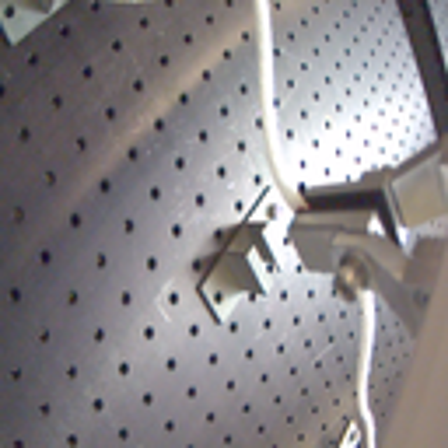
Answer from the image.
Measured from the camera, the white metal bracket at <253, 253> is two hundred fifty-one millimetres away.
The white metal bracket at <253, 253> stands twenty-nine millimetres high.
